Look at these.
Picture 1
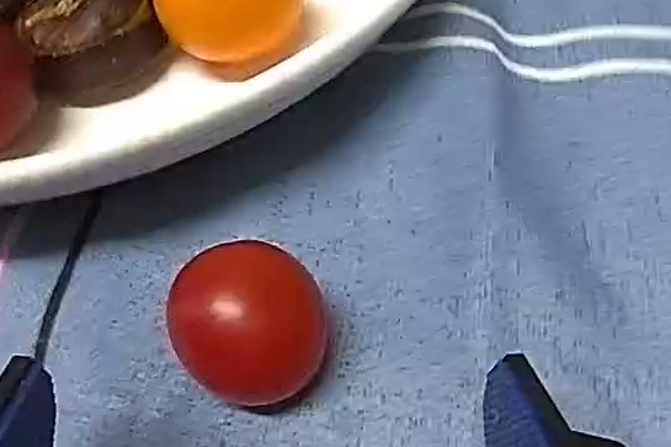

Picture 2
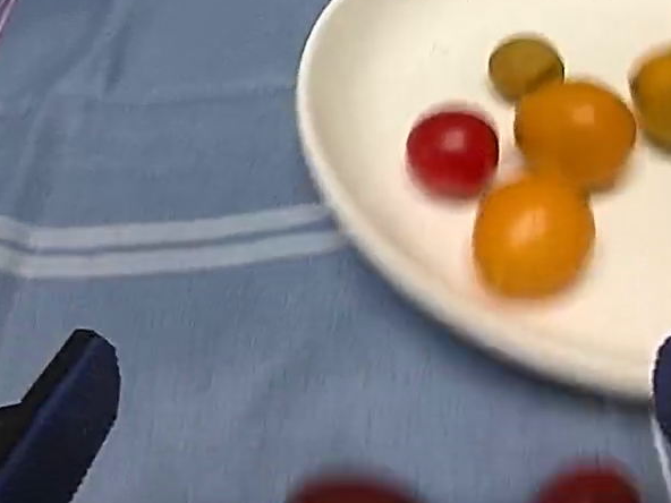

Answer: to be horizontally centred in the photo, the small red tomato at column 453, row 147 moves left.
